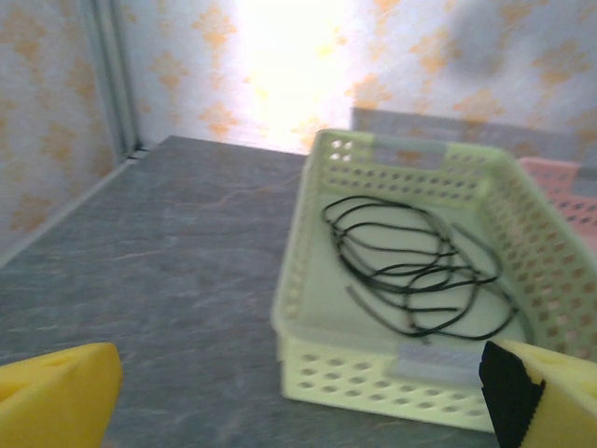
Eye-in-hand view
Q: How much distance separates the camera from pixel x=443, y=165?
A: approx. 41.4 cm
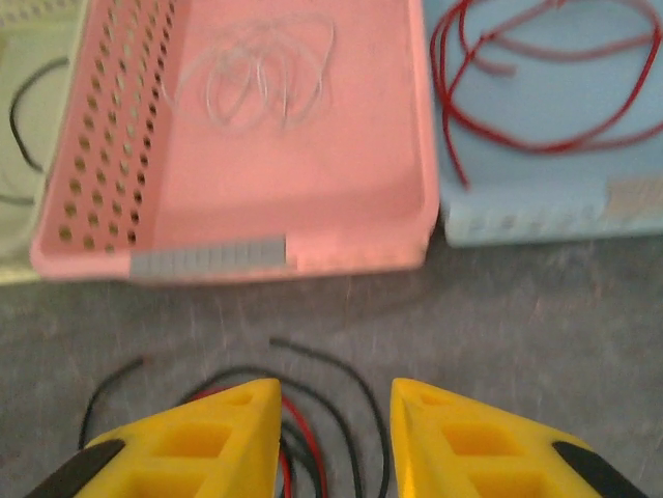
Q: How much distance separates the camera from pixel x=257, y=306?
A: approx. 26.0 cm
